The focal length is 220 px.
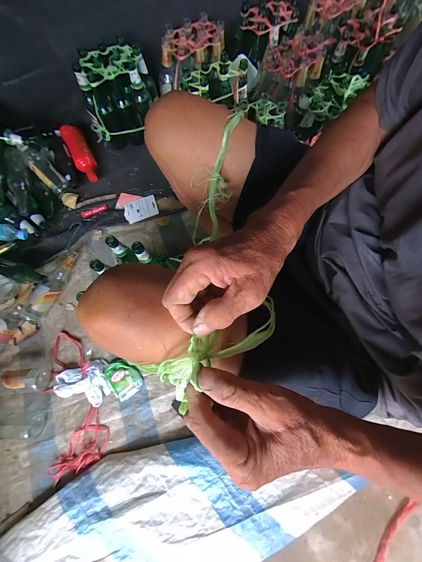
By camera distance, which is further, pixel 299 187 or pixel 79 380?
pixel 79 380

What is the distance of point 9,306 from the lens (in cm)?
82.7

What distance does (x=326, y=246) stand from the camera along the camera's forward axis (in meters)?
0.305

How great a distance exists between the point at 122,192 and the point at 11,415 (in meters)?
0.892

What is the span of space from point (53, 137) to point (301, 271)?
1338mm

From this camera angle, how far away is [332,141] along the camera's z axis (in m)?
0.260

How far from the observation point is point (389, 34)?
29.55 inches

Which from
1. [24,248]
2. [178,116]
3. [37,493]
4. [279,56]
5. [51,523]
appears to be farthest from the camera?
[24,248]

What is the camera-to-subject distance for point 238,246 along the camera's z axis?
200 mm

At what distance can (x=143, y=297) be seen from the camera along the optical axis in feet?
0.795

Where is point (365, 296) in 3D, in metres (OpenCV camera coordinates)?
(0.188, 0.019, 0.271)

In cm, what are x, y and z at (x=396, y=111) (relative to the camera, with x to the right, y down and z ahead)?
(20.3, -18.6, 24.3)

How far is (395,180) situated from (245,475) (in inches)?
12.56

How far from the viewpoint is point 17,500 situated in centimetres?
66.2

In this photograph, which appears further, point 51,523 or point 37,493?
point 37,493

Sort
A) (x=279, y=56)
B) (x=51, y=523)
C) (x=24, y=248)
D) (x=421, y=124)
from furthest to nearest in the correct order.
1. (x=24, y=248)
2. (x=279, y=56)
3. (x=51, y=523)
4. (x=421, y=124)

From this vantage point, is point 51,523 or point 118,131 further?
point 118,131

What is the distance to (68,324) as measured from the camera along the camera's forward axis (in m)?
0.801

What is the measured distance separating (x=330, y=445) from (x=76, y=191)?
3.820 feet

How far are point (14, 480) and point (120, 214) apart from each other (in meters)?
0.941

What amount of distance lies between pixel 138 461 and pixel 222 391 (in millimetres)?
643

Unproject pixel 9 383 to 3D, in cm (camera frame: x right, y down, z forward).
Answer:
(-63.4, 32.2, 70.0)

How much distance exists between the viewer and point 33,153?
93.9cm
